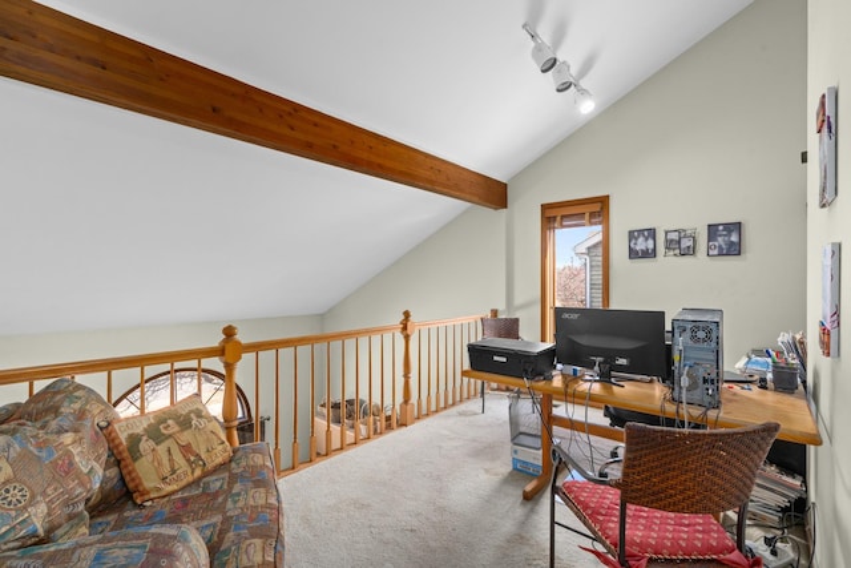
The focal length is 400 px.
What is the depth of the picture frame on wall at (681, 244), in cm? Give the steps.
Opposite edges: (663, 242), (696, 242)
Physical size ≈ 30.5 cm
Size in pixels = 696 − 663 = 33 px
Depth = focal length × physical size / size in pixels = 400 × 30.5 / 33 = 369.7 cm
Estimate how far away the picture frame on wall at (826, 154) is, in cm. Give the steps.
Opposite edges: (826, 88), (826, 207)
Physical size ≈ 38.1 cm
Size in pixels = 207 − 88 = 119 px
Depth = focal length × physical size / size in pixels = 400 × 38.1 / 119 = 128.1 cm
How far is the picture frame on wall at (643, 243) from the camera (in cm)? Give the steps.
Opposite edges: (642, 228), (642, 259)
Physical size ≈ 30.3 cm
Size in pixels = 259 − 228 = 31 px
Depth = focal length × physical size / size in pixels = 400 × 30.3 / 31 = 391.0 cm
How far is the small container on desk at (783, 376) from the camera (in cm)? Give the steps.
Opposite edges: (785, 362), (785, 392)
Physical size ≈ 14.9 cm
Size in pixels = 392 − 362 = 30 px
Depth = focal length × physical size / size in pixels = 400 × 14.9 / 30 = 198.7 cm
